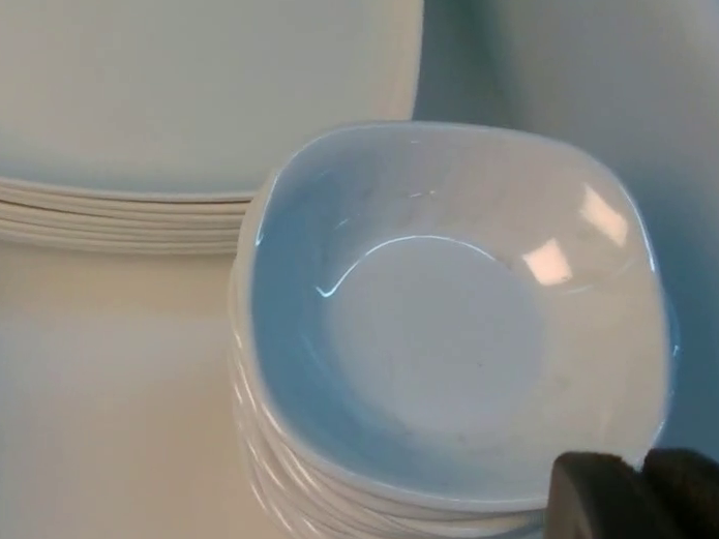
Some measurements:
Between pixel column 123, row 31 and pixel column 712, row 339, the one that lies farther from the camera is pixel column 123, row 31.
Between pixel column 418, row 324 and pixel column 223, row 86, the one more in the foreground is pixel column 418, row 324.
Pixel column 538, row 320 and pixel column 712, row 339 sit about 80 mm from each other.
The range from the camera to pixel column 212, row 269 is 423 mm.
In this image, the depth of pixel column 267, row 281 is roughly 285 mm.
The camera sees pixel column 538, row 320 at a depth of 307 mm.
